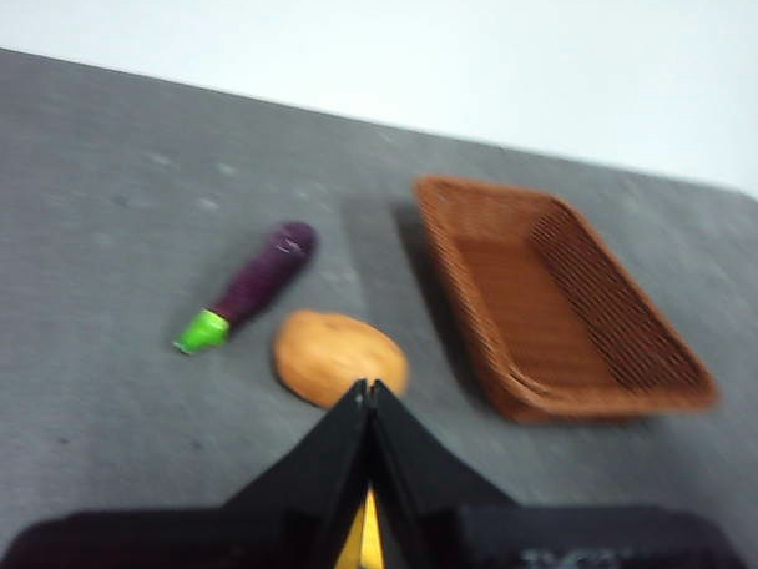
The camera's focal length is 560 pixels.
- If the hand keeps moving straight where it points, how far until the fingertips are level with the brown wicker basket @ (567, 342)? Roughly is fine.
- 0.36 m.
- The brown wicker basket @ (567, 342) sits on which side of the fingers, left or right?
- Right.
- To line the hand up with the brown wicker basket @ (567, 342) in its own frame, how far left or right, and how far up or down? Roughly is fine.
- Right: 0.18 m, down: 0.16 m.
